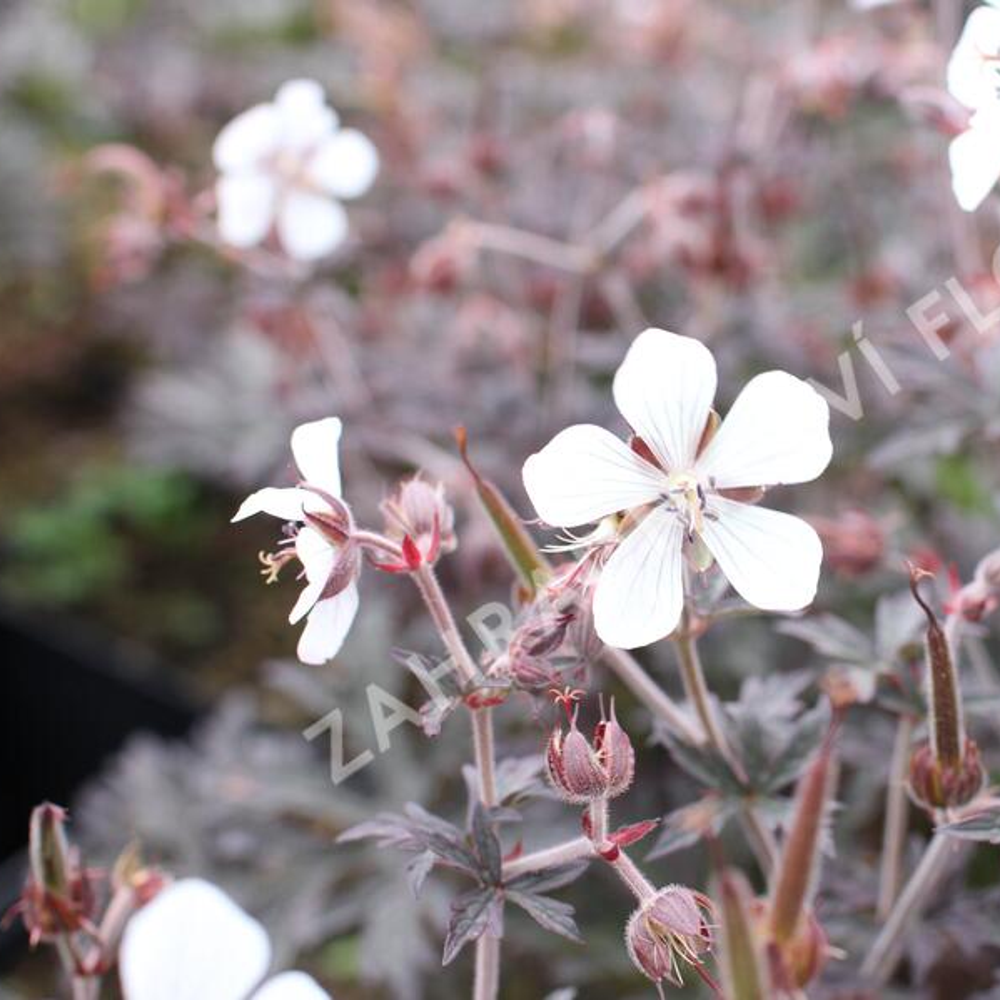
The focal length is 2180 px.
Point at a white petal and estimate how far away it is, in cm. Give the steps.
Position in the image: (588, 478)
Opposite edges: (523, 479), (661, 474)
Apparent size = √((661 − 523)² + (479 − 474)²) = 138 px
Physical size ≈ 1.7 cm
Distance from the camera = focal length × physical size ÷ apparent size = 2180 × 1.7 ÷ 138 = 26.9 cm
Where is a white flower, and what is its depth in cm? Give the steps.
Position in the image: (686, 486)
Opposite edges: (596, 630), (797, 379)
Apparent size = √((797 − 596)² + (630 − 379)²) = 322 px
Physical size ≈ 3.9 cm
Distance from the camera = focal length × physical size ÷ apparent size = 2180 × 3.9 ÷ 322 = 26.4 cm
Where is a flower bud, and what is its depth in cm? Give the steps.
Position in the image: (670, 934)
Opposite edges: (643, 974), (695, 892)
Apparent size = √((695 − 643)² + (974 − 892)²) = 97 px
Physical size ≈ 1.1 cm
Distance from the camera = focal length × physical size ÷ apparent size = 2180 × 1.1 ÷ 97 = 24.7 cm
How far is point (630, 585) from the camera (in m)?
0.26
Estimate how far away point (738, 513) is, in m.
0.27
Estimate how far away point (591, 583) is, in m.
0.26
